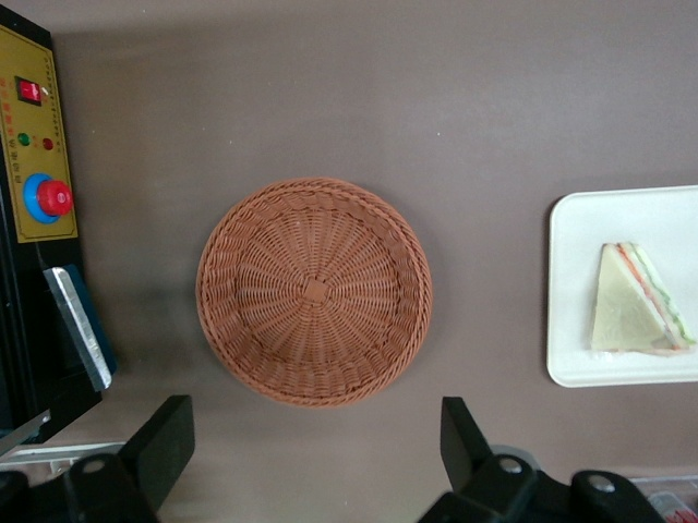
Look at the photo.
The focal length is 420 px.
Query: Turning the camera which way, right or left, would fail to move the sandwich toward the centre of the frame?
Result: left
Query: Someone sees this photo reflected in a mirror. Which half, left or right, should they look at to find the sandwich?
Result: left
